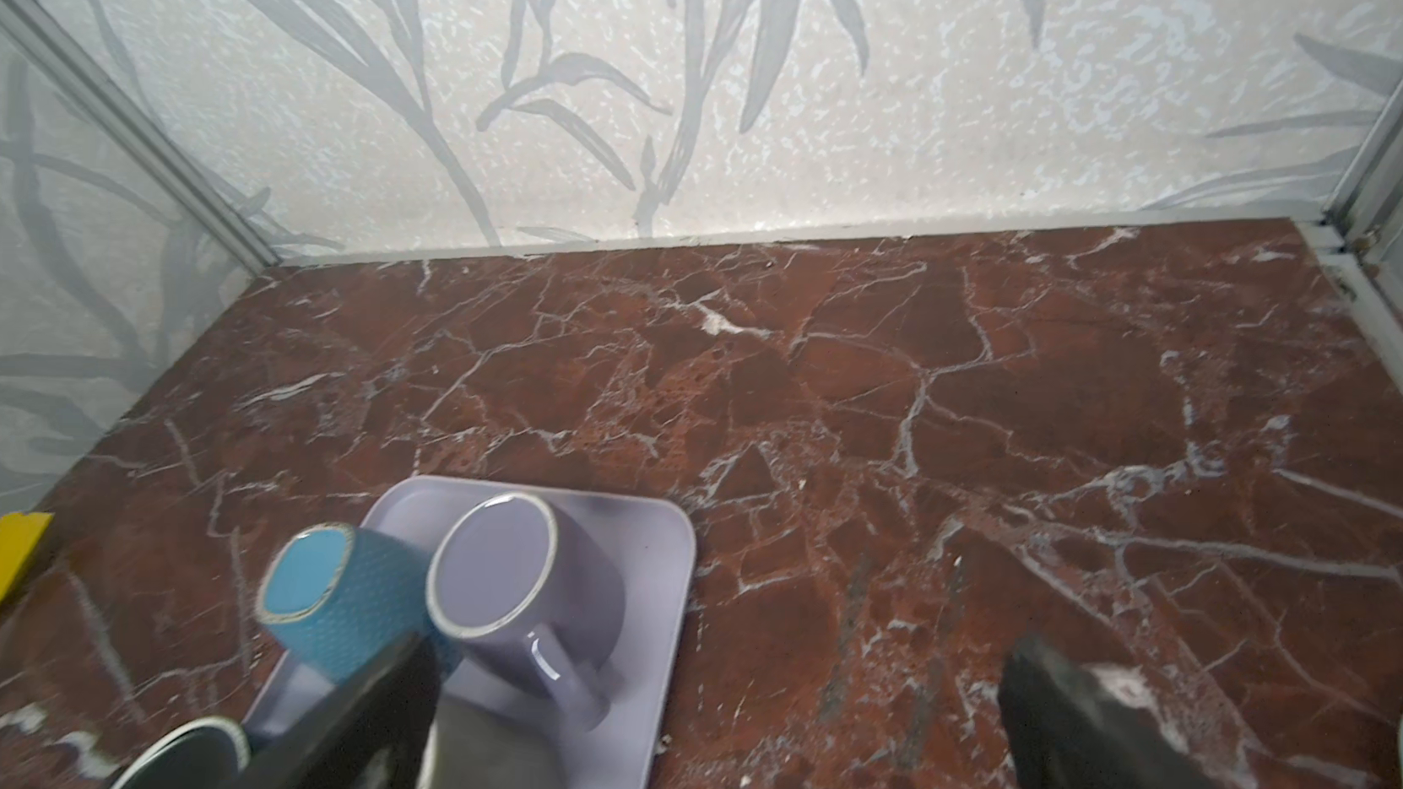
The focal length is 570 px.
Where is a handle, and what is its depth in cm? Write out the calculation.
Position in the image: (571, 688)
Edge pixels: (529, 632), (598, 722)
Apparent size = √((598 − 529)² + (722 − 632)²) = 113 px
True size ≈ 5.5 cm
Distance = focal length × true size / apparent size = 570 × 5.5 / 113 = 27.7 cm
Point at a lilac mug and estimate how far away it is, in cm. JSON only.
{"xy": [525, 586], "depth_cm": 29.0}
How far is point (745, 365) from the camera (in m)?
0.465
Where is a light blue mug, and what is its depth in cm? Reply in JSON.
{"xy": [345, 582], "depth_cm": 30.1}
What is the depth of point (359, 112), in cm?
61.4
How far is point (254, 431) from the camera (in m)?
0.565
